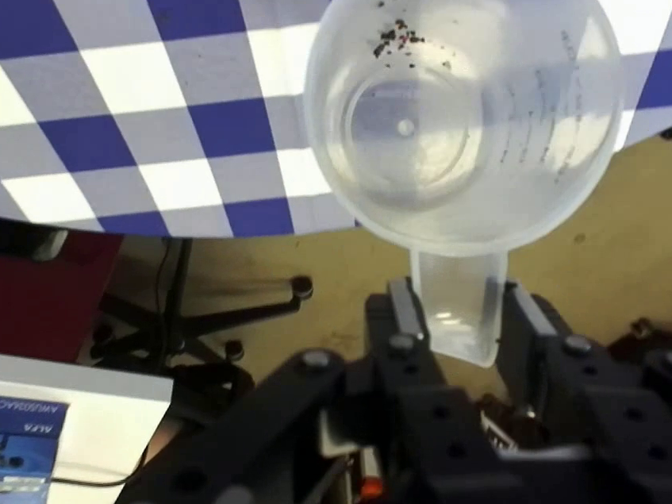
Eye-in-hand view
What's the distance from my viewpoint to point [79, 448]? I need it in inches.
It's 29.7in away.
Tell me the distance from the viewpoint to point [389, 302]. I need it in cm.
It's roughly 15.3cm from the lens.
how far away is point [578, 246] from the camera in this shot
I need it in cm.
Point [578, 246] sits about 167.5cm away.
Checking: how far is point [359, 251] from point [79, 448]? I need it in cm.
Straight line: 94.4cm.
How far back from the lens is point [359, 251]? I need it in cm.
Somewhere near 157.5cm.
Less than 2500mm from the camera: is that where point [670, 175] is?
yes
